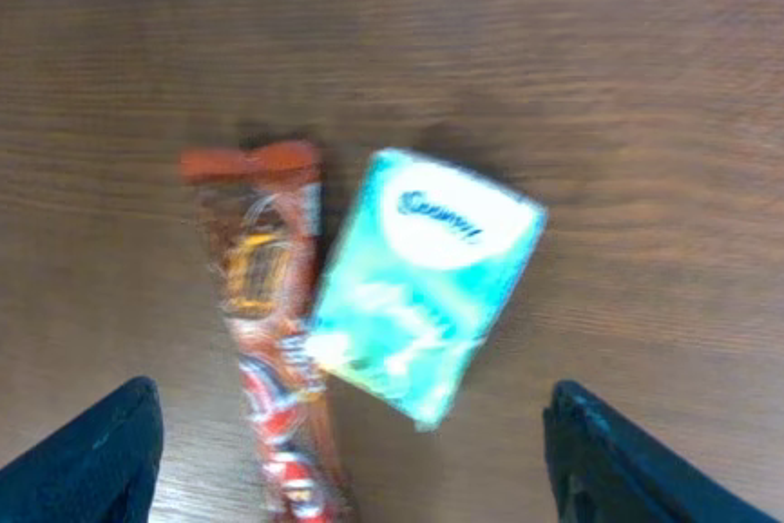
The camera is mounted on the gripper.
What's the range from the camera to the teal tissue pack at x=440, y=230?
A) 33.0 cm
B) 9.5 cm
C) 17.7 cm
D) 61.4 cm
C)
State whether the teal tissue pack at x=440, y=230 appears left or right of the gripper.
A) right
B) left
A)
